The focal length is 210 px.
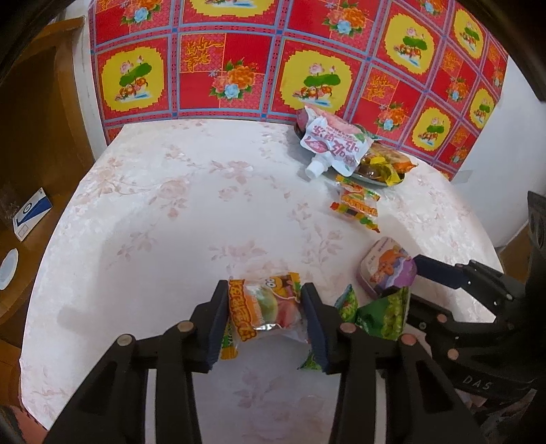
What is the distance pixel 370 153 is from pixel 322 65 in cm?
16.1

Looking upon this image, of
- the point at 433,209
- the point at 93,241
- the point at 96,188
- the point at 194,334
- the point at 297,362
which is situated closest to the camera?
the point at 194,334

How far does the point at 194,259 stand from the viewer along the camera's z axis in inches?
5.56

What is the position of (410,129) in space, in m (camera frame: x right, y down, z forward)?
(0.306, -0.216, 0.318)

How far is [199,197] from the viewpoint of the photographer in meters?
0.18

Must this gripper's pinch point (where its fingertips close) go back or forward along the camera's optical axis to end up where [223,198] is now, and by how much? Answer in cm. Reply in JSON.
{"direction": "forward", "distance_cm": 5.1}

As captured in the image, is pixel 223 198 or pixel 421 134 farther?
pixel 421 134

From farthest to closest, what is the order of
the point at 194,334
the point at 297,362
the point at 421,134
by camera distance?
the point at 421,134
the point at 297,362
the point at 194,334

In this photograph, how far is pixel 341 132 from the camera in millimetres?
209

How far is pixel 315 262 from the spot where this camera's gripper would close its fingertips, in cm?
4.8

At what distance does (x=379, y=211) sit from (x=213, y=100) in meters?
0.29

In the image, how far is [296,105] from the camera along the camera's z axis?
29.3cm

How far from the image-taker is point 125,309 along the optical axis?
109 mm

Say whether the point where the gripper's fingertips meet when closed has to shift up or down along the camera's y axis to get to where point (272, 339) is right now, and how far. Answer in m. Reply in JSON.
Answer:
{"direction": "down", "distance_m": 0.030}

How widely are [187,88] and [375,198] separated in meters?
0.30

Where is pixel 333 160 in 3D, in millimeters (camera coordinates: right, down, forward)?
(75, -78, 208)

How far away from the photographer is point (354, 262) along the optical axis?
0.16 metres

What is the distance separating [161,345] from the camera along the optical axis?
6.4 cm

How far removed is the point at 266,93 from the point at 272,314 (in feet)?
1.02

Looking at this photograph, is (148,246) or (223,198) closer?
(148,246)

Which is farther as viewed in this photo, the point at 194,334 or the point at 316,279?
the point at 316,279

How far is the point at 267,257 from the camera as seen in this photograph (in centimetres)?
15.2

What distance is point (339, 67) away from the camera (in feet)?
0.77

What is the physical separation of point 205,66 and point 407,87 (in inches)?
13.84

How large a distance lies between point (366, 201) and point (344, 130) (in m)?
0.10

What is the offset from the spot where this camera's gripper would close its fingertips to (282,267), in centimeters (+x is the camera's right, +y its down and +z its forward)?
(1.3, -1.0, 1.8)

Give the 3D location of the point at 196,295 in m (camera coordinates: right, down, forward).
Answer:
(-0.044, 0.041, 0.126)
